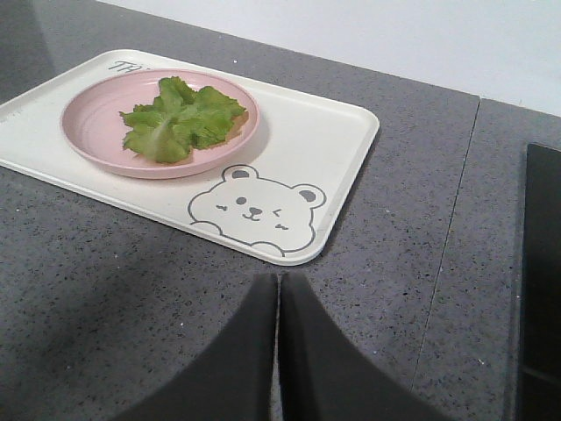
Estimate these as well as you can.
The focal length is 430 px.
**Camera distance of the point at x=515, y=231 (metres)?**
0.401 metres

**Between the point at x=311, y=310 and the point at x=273, y=73, which is further from where the shot was taken?**
The point at x=273, y=73

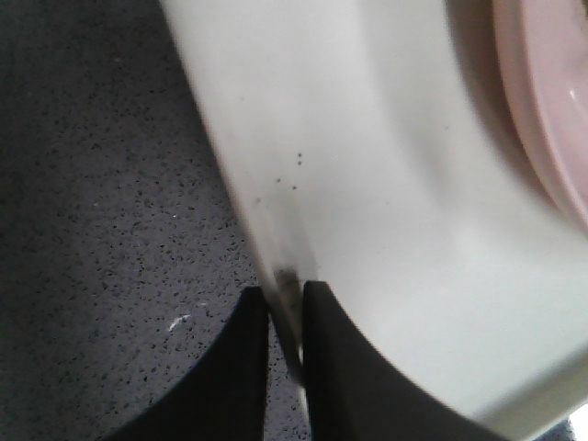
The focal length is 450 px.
**Camera distance of the point at x=471, y=151 (metres)?**
0.140 metres

**Between the point at x=256, y=306 and the point at x=101, y=35, which is further from where the shot was taken?**
The point at x=101, y=35

